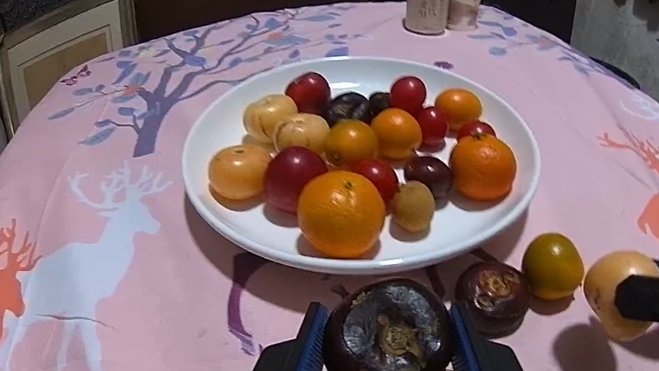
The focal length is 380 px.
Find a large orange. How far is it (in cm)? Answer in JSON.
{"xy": [338, 207], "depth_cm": 18.6}
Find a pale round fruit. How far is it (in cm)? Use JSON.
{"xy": [611, 269], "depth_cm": 14.4}
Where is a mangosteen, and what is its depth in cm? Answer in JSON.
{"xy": [386, 338], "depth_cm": 10.7}
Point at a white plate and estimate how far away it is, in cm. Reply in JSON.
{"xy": [464, 224], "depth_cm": 23.4}
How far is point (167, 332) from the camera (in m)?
0.173
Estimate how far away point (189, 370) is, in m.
0.160
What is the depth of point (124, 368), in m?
0.149
